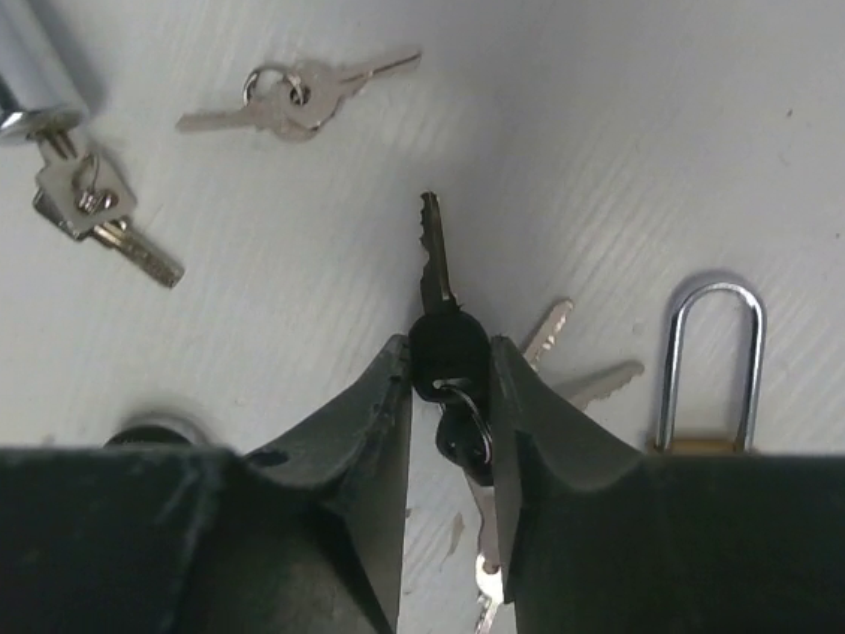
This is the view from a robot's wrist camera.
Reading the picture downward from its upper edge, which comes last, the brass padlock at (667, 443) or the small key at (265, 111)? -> the brass padlock
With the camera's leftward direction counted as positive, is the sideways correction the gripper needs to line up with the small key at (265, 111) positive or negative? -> positive
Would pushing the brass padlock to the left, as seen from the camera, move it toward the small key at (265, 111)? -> yes
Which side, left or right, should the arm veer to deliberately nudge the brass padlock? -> right
